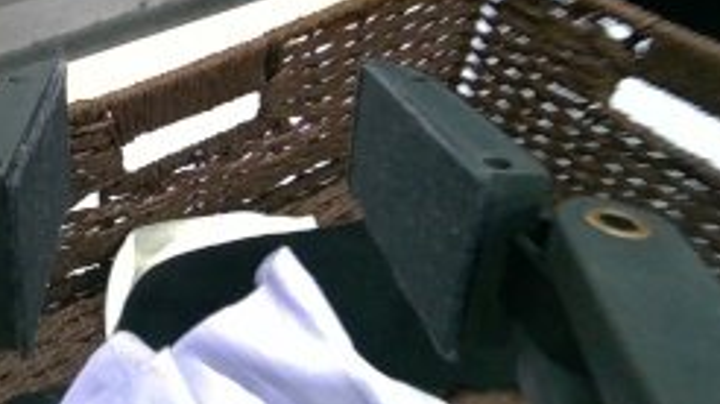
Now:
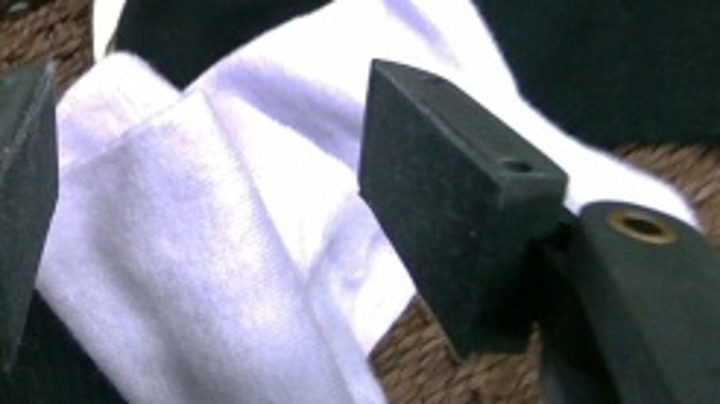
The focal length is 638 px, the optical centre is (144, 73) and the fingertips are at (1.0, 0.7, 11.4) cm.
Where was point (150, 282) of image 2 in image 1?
out of view
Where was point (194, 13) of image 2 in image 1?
[169, 306]
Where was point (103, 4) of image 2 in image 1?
[112, 301]
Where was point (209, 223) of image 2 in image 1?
out of view
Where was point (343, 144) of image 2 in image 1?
[264, 389]
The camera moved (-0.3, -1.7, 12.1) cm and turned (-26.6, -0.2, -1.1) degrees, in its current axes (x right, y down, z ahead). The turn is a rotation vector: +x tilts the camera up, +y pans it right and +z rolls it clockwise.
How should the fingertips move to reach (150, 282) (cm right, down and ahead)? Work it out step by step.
Same point in image 1: out of view, so can't triangulate
Depth by eye ≈ 12.3 cm
Right of the camera = (x - centre x) * depth / focal length = (150 - 144) * 12.3 / 638 = 0.1 cm
Down from the camera = (y - centre y) * depth / focal length = (282 - 73) * 12.3 / 638 = 4.0 cm
From the fingertips = (right, down, depth) - fingertips = (0.1, 4.0, 12.3) - (1.0, 0.7, 11.4) = (-0.9, 3.3, 0.9) cm
Between the fingers? no
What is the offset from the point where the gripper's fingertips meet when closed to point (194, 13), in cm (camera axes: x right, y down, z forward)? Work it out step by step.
Same point in image 1: (169, 306)
Lens distortion: small
Without the rotation = (169, 306) rotated by (26.6, 0.2, 1.1) degrees = (168, 0)
Shift in x = 168 - 194 = -26 px
Pixels from centre = 168 - 144 = 24 px
Depth = (focal length * move right - pixels from centre * move ahead) / shift = (638 * (-0.3) - 24 * 12.1) / (-26) = (-191.4 - 290.4) / (-26) = -481.8 / (-26) = 18.5 cm
Right of the camera = (x - centre x) * depth / focal length = (194 - 144) * 18.5 / 638 = 1.4 cm
Down from the camera = (y - centre y) * depth / focal length = (13 - 73) * 18.5 / 638 = -1.7 cm
From the fingertips = (right, down, depth) - fingertips = (1.4, -1.7, 18.5) - (1.0, 0.7, 11.4) = (0.4, -2.4, 7.1) cm
Between the fingers? no
